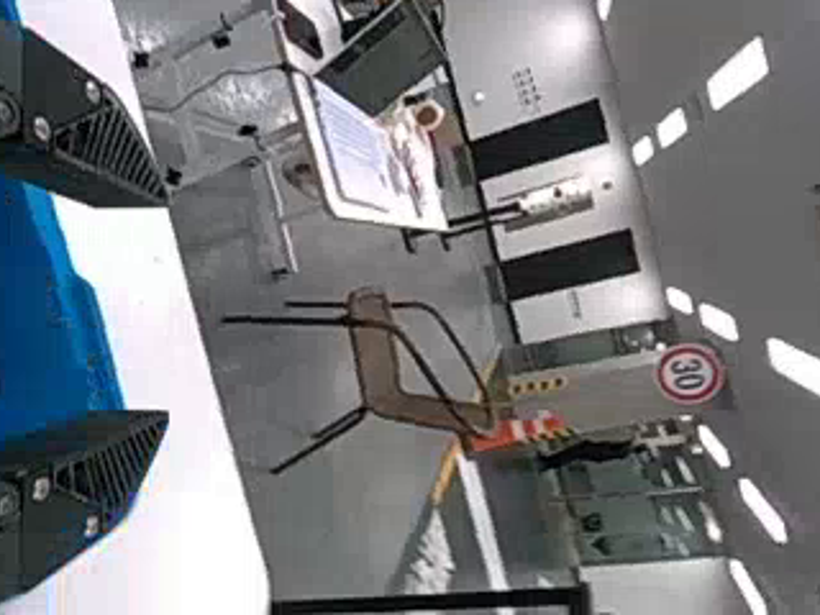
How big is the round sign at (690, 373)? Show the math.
Physical span ≈ 46.3 cm
Endpoints: (690, 344), (690, 403)
Span in pixels = 403 − 344 = 59 px
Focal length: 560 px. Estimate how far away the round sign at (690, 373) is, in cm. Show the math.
Depth = focal length × physical span ÷ span in pixels = 560 × 46.3 ÷ 59 = 439.5 cm
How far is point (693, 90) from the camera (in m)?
5.45
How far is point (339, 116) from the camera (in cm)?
114.5
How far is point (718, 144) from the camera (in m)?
5.08
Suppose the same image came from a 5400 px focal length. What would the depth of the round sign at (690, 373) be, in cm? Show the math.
Depth = focal length × physical span ÷ span in pixels = 5400 × 46.3 ÷ 59 = 4237.6 cm
